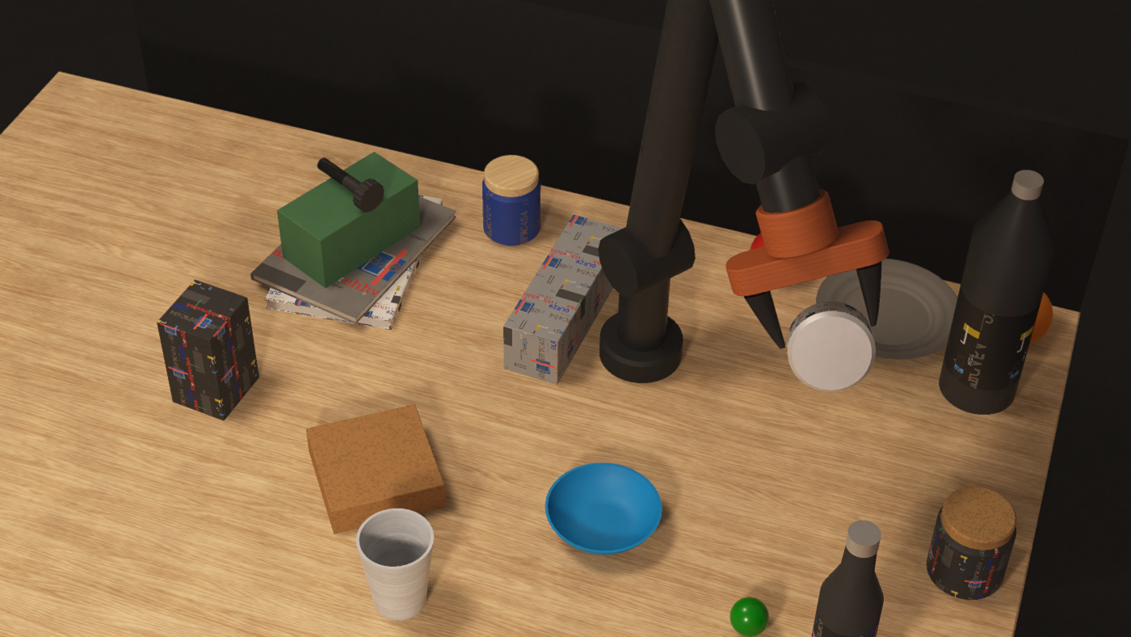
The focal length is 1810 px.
The bottle at pixel [998, 300] or the surface at [94, 221], farther from camera? Answer: The surface at [94, 221].
distance from camera to the bowl at pixel [603, 508]? Answer: 195 cm.
Depth to the surface at [342, 259], please. Answer: 215 cm.
